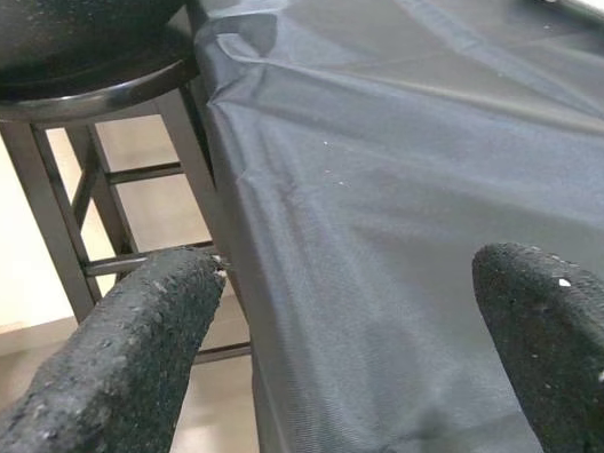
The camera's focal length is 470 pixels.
### Is the point at (x=571, y=122) less than 0.4 m from the camera? Reply YES or NO.
YES.

### Please compute the straight-line distance between the point at (x=577, y=151) and the point at (x=238, y=102). Use m.
About 0.184 m.

### what is distance of the point at (x=577, y=151) to the camera
Use m.
About 0.205 m.

### farther from camera: the point at (x=238, y=102) than the point at (x=517, y=231)? Reply YES or NO.
YES.

